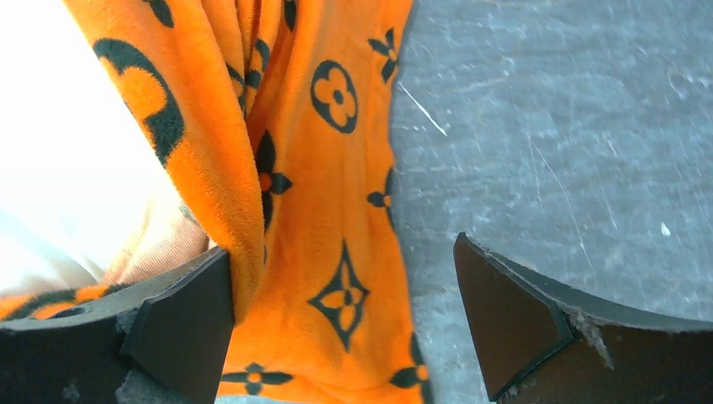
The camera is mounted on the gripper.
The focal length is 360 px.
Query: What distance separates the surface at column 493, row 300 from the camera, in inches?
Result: 4.3 in or so.
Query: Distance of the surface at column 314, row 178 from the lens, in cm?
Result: Somewhere near 25.3 cm.
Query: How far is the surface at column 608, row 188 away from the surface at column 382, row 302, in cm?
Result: Approximately 22.0 cm.
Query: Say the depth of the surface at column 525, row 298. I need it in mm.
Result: Looks like 88 mm.
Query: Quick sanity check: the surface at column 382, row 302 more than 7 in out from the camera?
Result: Yes.
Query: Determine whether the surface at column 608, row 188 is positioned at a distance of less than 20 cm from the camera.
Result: No.
